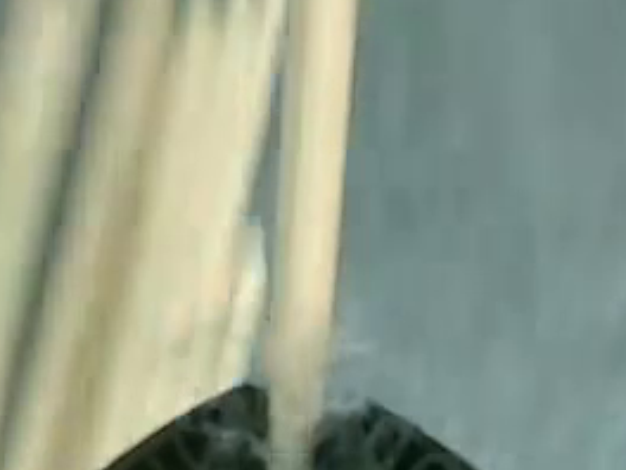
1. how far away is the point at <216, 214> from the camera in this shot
193 mm
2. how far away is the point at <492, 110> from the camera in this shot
195 mm
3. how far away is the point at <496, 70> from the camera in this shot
196 mm
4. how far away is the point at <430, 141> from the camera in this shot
195 mm
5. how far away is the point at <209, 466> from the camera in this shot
112 mm
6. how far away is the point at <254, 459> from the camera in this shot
115 mm
